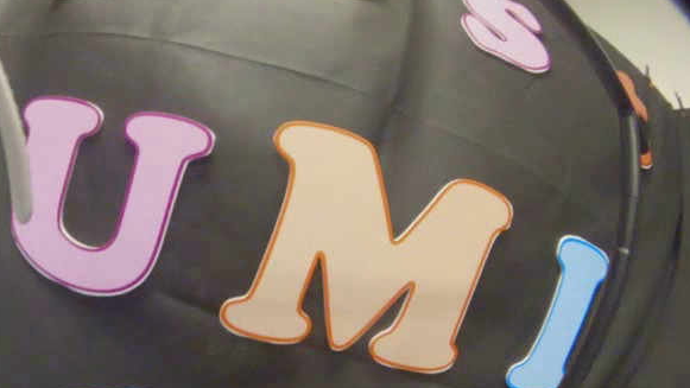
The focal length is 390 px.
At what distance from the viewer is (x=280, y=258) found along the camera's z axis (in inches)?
16.60

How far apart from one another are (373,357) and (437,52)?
510mm

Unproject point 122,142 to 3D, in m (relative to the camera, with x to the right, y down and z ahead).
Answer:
(-0.264, -0.082, 0.406)

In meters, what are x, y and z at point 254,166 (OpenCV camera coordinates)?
(-0.104, -0.037, 0.438)

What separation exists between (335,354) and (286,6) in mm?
557

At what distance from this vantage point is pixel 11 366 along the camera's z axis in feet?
0.990

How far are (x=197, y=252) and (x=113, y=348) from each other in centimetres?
17.6

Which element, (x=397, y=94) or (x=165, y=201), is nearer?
(x=165, y=201)

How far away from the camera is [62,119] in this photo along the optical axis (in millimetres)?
391

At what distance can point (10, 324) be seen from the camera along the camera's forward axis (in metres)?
0.316

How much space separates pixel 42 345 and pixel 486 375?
2.076 feet

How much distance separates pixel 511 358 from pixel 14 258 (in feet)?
2.409

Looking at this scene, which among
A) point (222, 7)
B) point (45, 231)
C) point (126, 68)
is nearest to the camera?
point (45, 231)

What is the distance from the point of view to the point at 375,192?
45.9 cm

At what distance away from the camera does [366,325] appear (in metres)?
0.446

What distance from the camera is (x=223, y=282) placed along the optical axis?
40.5 cm

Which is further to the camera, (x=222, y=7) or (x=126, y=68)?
(x=222, y=7)

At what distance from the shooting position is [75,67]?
415 mm

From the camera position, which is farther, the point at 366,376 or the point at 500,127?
the point at 500,127

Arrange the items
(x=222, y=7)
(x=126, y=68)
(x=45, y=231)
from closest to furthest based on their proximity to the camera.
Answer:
1. (x=45, y=231)
2. (x=126, y=68)
3. (x=222, y=7)

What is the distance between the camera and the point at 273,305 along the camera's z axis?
1.354ft

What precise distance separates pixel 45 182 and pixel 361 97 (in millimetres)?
432

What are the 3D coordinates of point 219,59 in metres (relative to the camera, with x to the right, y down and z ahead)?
(-0.150, -0.210, 0.464)
